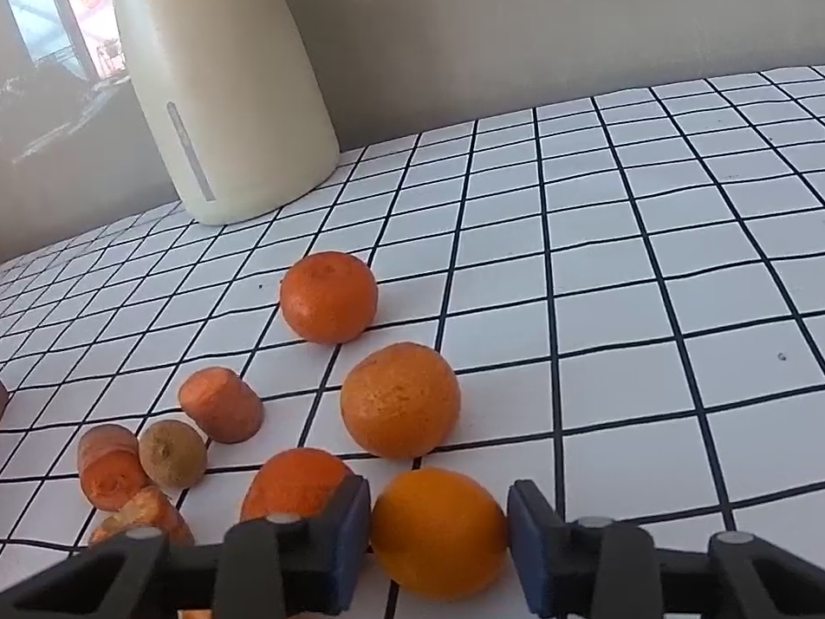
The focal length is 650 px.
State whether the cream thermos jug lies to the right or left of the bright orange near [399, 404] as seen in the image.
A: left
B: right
A
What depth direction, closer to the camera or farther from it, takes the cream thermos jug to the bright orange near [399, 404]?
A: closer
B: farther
A
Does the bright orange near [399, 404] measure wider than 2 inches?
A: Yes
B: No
B
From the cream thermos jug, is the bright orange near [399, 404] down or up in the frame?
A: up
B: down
B
